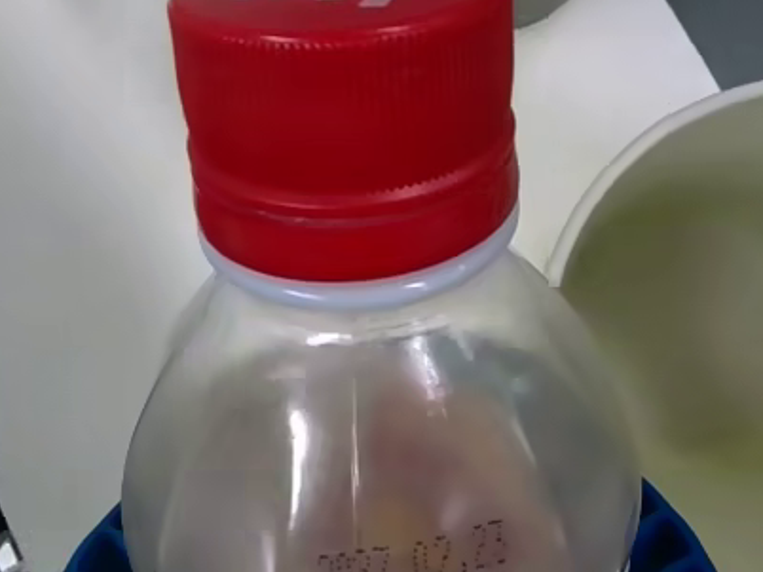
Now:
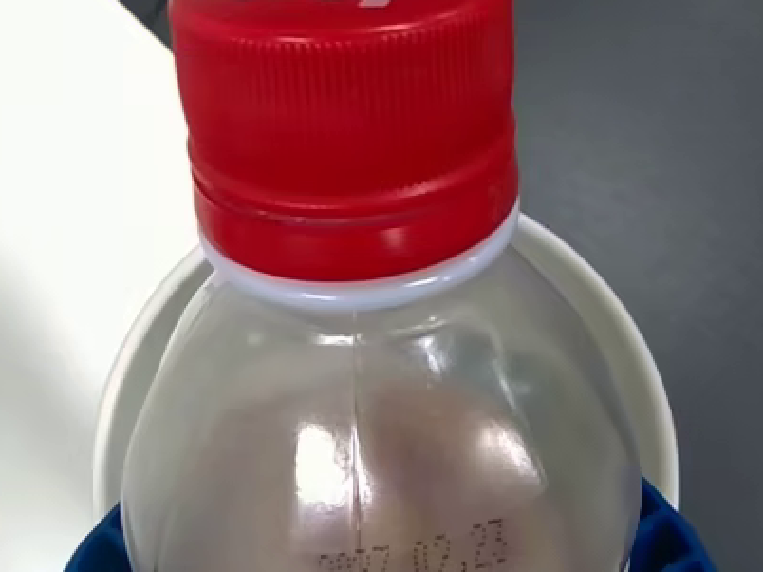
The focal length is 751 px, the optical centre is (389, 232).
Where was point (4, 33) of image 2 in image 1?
out of view
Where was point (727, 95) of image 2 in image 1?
out of view
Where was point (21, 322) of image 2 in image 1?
out of view
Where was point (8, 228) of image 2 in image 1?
out of view
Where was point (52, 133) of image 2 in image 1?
out of view
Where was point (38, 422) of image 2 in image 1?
out of view
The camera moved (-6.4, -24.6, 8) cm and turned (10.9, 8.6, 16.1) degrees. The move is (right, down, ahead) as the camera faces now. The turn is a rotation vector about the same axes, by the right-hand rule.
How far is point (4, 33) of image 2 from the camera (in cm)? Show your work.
Match in image 1: out of view, so can't triangulate
Depth ≈ 58.4 cm
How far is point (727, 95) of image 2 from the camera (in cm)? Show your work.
Match in image 1: out of view, so can't triangulate
Depth ≈ 129.2 cm
